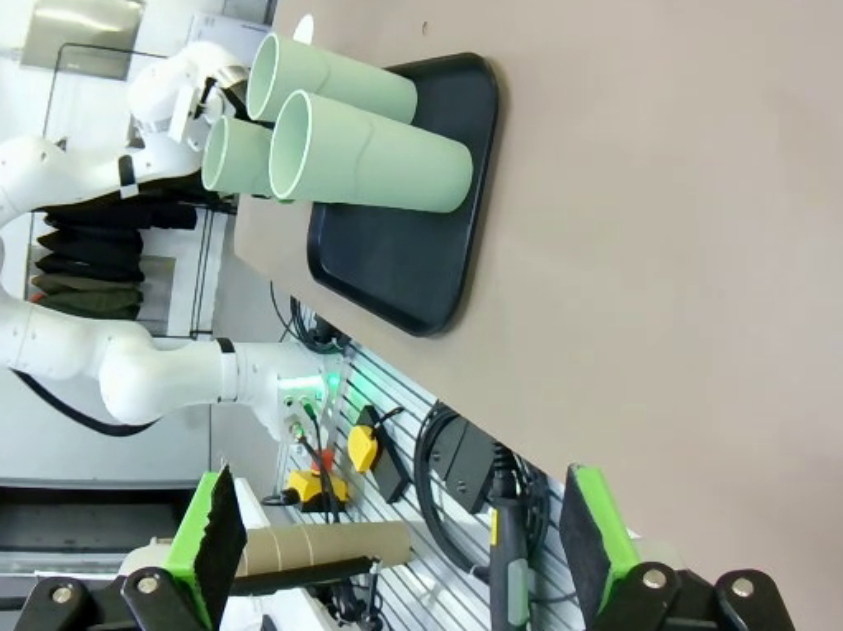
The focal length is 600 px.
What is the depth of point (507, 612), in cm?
56.8
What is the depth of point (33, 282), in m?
3.533
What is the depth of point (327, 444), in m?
1.002
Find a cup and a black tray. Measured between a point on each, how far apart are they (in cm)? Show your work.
Cup: at (337, 150), depth ≈ 43.2 cm
Black tray: at (400, 264), depth ≈ 60.5 cm
Difference in the image plane ≈ 8.6 cm
Depth difference = 60.5 - 43.2 = 17.3 cm
Distance = √(difference in the image plane² + depth difference²) = √(8.6² + 17.3²) = 19.3 cm
